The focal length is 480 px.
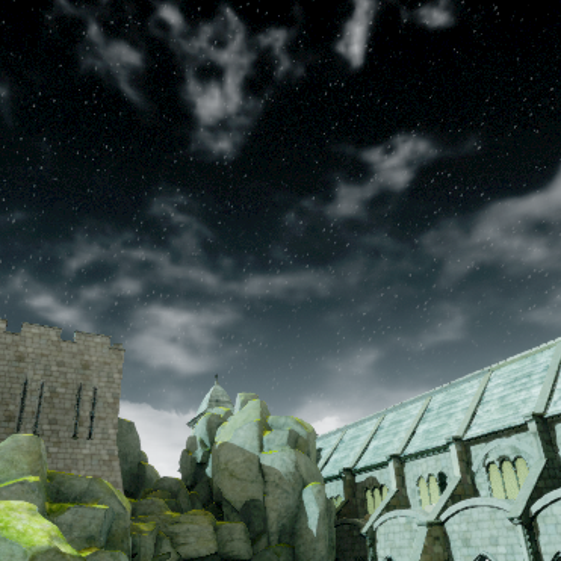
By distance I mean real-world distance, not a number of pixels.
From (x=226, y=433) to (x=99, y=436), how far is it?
9.95m

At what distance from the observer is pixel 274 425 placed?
36643mm

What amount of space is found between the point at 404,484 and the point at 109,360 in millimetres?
23008

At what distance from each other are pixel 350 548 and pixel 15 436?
23.8m

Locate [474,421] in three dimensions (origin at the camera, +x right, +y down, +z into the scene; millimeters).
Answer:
(13060, 9638, 31268)

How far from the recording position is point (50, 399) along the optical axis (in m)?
30.4

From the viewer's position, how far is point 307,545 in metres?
29.7

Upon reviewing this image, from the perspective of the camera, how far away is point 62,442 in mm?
29438

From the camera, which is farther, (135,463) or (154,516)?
(135,463)

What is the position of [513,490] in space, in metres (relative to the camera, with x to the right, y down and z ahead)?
(20.03, 18.21, 38.91)

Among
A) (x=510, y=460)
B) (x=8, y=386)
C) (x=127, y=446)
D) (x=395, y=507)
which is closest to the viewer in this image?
(x=510, y=460)

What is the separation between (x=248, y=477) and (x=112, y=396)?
11038 millimetres

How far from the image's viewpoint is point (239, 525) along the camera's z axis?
99.2 feet

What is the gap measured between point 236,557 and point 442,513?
528 inches

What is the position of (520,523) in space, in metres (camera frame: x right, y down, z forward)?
(11.52, 11.72, 21.43)

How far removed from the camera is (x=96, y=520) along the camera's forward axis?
721 inches

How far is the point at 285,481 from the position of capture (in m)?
31.9

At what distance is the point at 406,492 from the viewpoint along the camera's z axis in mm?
33244

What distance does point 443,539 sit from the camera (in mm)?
25589

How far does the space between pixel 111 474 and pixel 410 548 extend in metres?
19.3

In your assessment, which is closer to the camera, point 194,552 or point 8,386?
point 194,552

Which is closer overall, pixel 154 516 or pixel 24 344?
pixel 154 516

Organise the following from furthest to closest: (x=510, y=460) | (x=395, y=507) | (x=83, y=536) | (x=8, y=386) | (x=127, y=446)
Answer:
(x=127, y=446), (x=395, y=507), (x=8, y=386), (x=510, y=460), (x=83, y=536)
